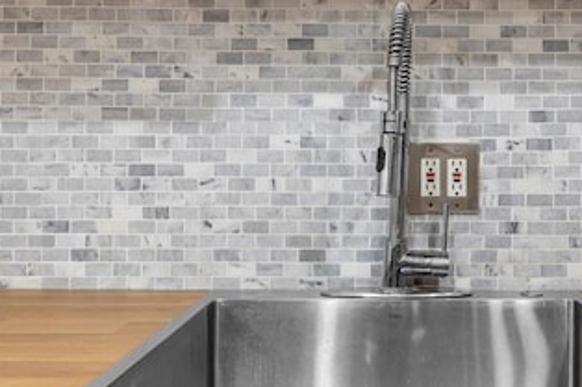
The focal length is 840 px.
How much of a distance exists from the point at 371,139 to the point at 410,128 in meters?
0.07

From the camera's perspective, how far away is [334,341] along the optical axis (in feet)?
4.50

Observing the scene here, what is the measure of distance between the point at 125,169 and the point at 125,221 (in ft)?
0.30

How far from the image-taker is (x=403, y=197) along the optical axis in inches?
54.5

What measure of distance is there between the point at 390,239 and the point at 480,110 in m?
0.28

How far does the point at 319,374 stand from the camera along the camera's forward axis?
1362 mm

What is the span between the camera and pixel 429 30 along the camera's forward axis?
1.44 metres

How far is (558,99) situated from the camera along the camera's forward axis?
1.42 meters

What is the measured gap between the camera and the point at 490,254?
1.44m

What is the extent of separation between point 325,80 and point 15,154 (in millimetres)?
557

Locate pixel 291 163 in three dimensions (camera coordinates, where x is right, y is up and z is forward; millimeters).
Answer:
(3, 52, 1484)

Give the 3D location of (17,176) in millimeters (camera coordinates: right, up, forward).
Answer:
(-472, 31, 1555)

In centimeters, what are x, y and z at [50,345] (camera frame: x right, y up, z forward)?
(-30, -19, 115)

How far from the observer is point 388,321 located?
1.36 meters

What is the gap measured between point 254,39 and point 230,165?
224 millimetres

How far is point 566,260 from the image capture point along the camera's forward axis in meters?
1.43

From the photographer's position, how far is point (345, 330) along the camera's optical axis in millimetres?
1374

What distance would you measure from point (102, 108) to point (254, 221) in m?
0.33
